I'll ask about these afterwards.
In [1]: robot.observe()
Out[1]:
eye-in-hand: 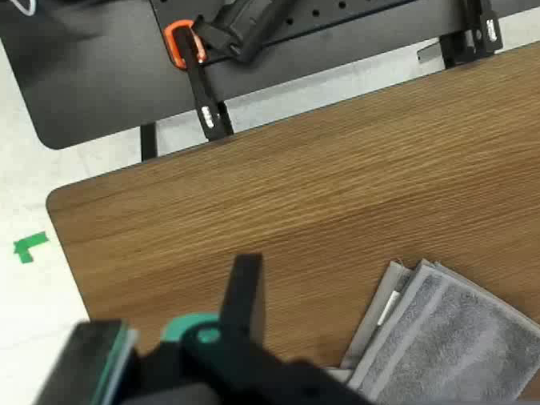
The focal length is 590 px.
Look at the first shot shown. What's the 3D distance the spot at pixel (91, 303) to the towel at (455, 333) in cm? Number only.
37.4
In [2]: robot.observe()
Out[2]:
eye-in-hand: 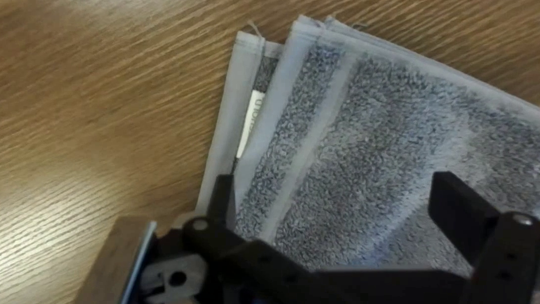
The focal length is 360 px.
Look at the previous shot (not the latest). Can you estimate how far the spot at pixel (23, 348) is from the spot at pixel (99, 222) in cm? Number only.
93.9
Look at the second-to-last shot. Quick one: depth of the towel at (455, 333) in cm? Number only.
59.7
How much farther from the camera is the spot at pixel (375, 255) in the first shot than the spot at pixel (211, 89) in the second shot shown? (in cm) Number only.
38.8
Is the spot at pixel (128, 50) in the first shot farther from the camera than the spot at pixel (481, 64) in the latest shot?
yes
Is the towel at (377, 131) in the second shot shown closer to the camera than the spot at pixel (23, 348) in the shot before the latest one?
yes
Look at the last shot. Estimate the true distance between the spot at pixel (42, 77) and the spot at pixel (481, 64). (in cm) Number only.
24.4
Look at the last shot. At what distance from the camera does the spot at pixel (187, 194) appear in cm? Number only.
22.9
